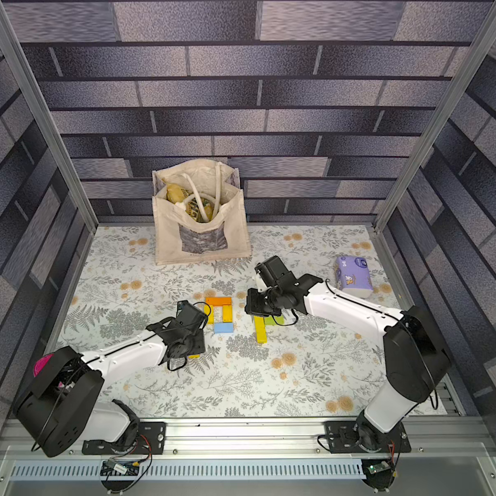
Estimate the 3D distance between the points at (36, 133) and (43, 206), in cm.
22.0
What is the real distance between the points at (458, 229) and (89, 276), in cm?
118.3
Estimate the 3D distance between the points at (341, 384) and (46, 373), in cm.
74.2
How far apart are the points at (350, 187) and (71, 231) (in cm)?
106.6
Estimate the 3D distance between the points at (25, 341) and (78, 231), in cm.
47.5
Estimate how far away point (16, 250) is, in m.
0.81
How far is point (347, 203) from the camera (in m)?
1.21
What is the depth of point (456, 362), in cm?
86.6
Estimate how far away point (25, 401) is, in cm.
44.5
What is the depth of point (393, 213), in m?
1.19
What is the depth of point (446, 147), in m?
0.91
